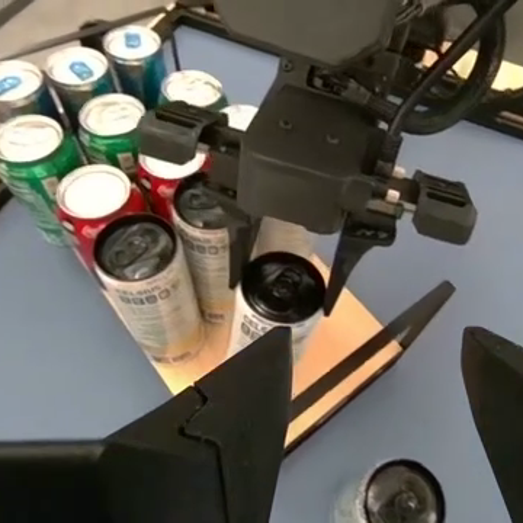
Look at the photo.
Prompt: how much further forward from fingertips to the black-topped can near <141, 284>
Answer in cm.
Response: 18.8 cm

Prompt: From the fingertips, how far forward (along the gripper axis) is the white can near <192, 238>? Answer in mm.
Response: 231 mm

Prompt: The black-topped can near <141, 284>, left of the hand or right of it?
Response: Left

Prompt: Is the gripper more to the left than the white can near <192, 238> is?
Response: No

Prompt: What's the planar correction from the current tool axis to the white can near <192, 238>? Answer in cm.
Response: Left by 11.4 cm / down by 4.3 cm

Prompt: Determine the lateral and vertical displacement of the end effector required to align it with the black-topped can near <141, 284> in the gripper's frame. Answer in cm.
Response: Left by 13.7 cm / down by 6.1 cm

